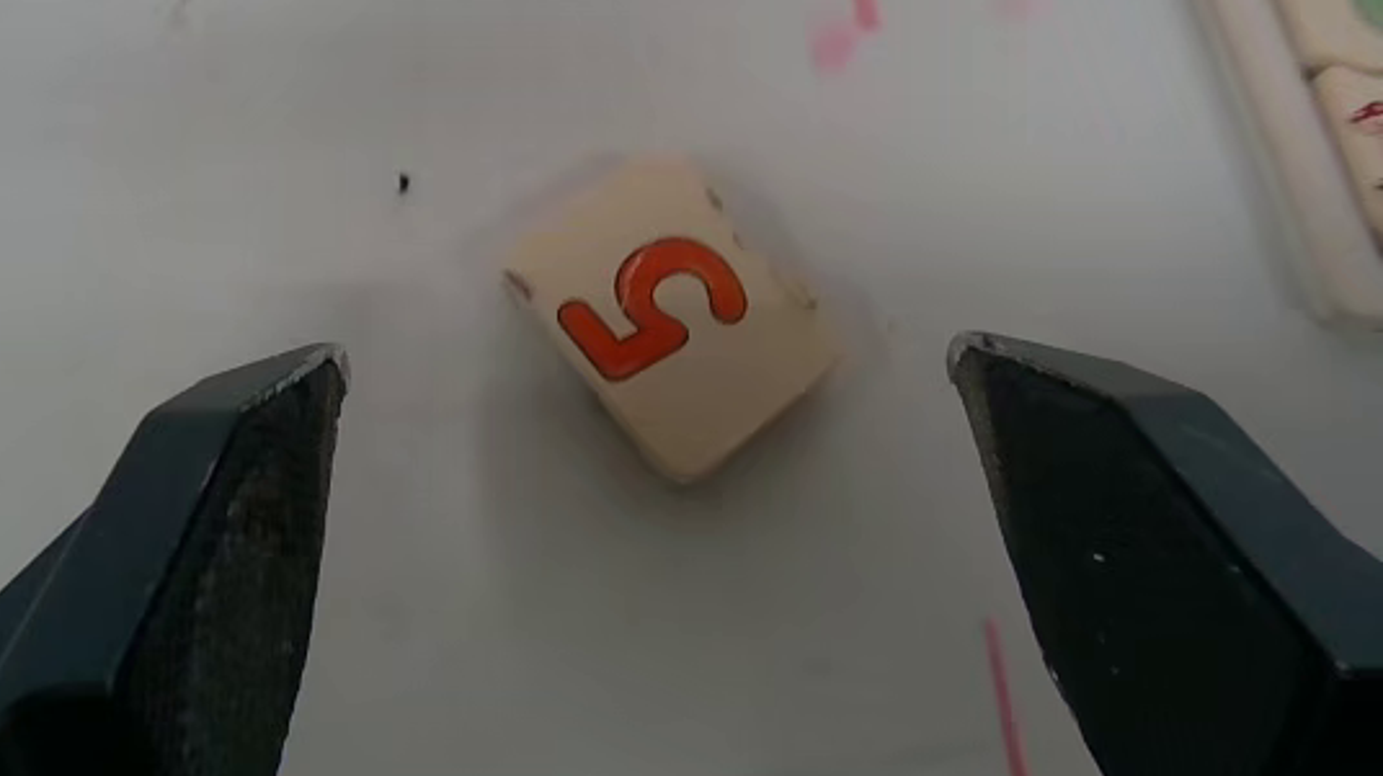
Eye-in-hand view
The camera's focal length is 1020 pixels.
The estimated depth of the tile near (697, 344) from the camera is 119 mm.
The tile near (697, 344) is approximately 36 mm in width.
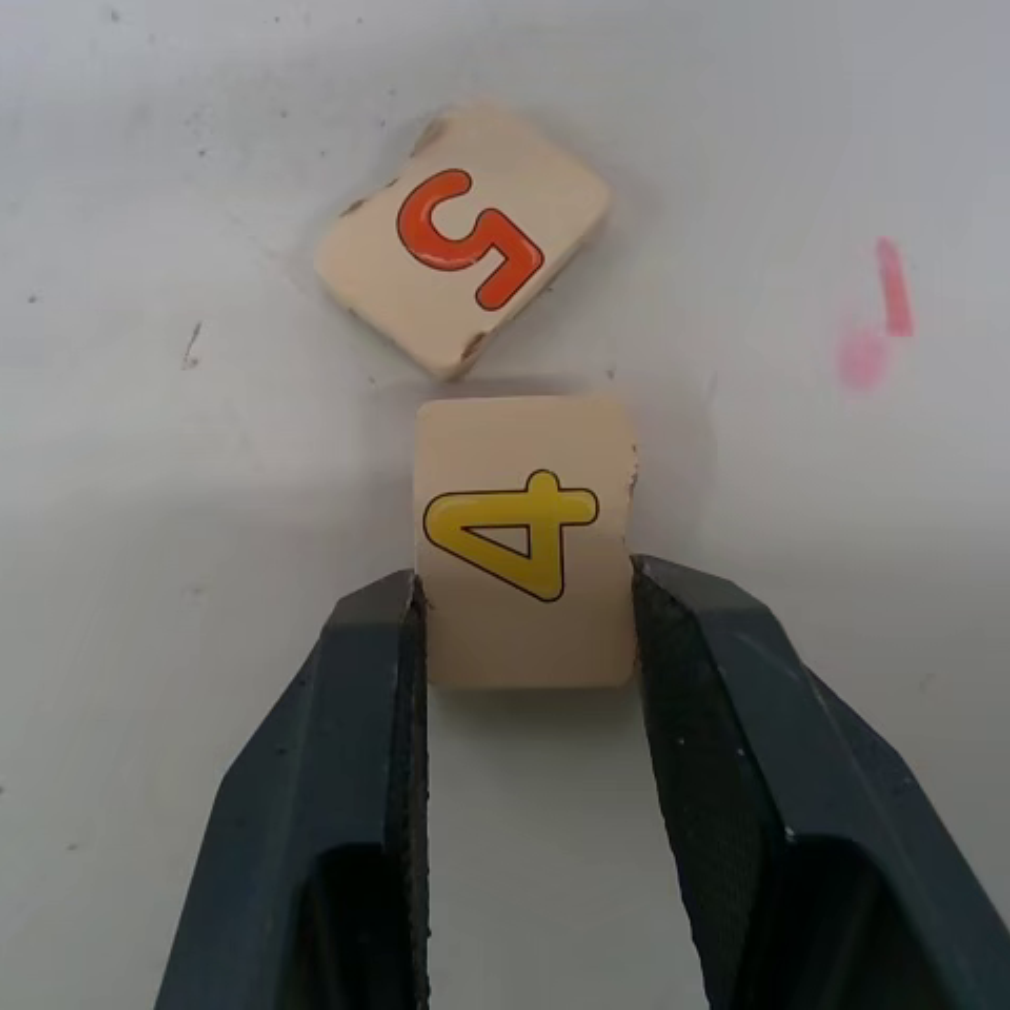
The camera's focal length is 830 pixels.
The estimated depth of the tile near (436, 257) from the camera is 113 mm.
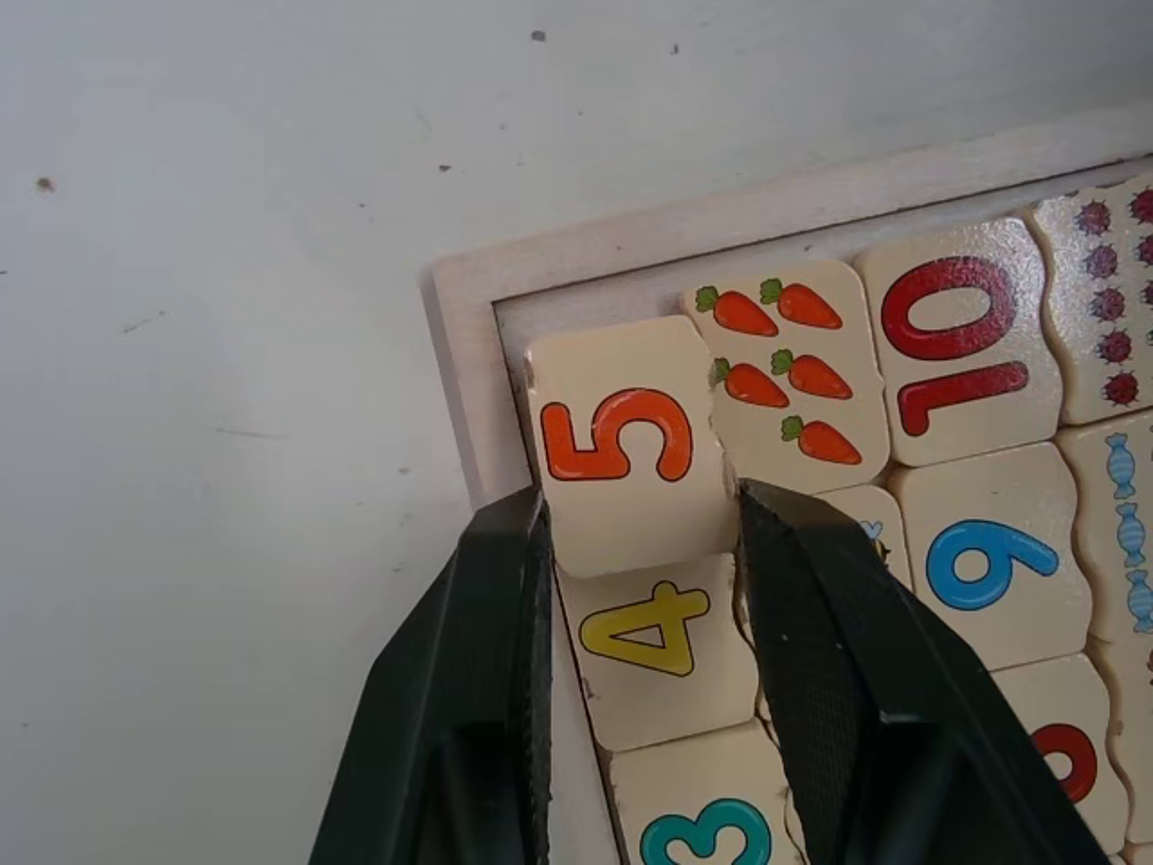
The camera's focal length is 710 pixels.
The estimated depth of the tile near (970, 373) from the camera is 111 mm.
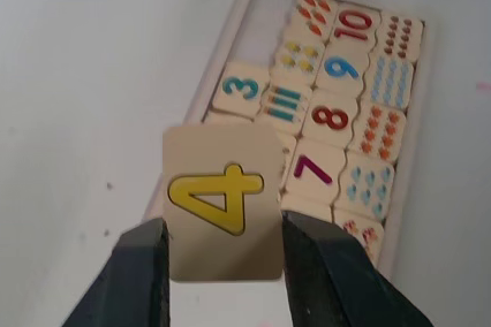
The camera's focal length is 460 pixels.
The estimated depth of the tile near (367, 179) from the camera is 249 mm.
